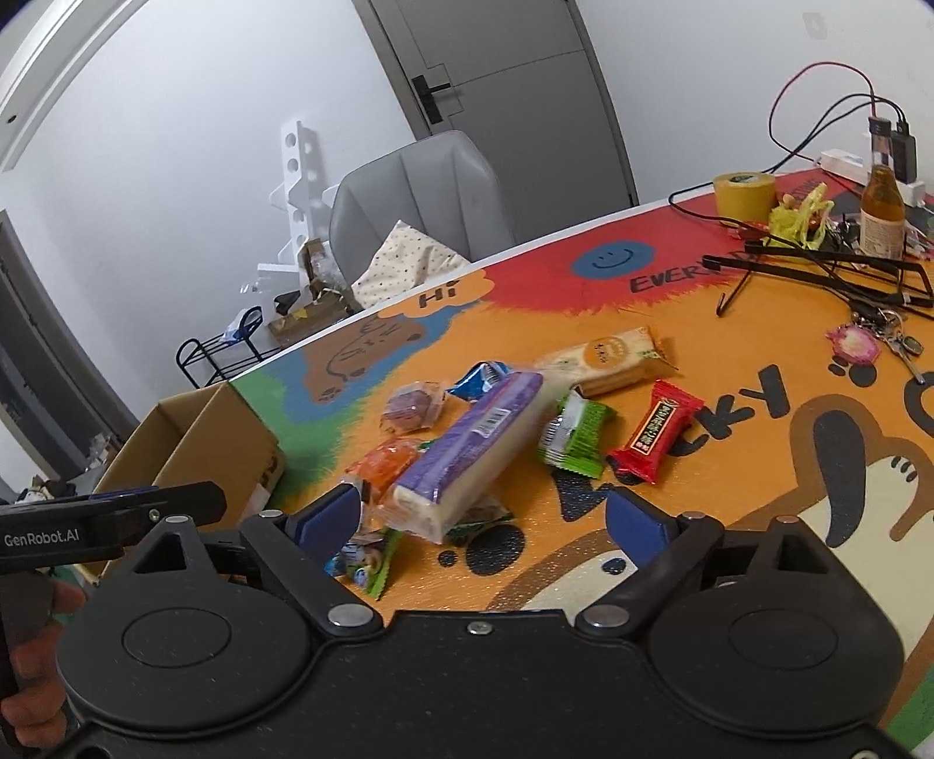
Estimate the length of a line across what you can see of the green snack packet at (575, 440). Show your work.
True size ≈ 4.5 cm
Opposite edges: (566, 469), (588, 400)
Apparent size = sqrt((588 - 566)^2 + (469 - 400)^2) = 72 px
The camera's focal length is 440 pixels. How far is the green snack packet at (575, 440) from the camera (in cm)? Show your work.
Distance = focal length * true size / apparent size = 440 * 4.5 / 72 = 27.5 cm
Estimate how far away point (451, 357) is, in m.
0.42
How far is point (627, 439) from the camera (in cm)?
26.6
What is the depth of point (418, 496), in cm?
22.9
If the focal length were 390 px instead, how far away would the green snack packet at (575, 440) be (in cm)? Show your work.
Distance = focal length * true size / apparent size = 390 * 4.5 / 72 = 24.4 cm
